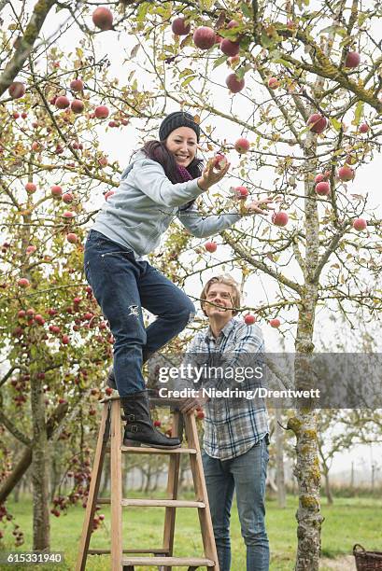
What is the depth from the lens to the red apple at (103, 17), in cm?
232.4
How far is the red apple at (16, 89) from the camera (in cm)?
263.7
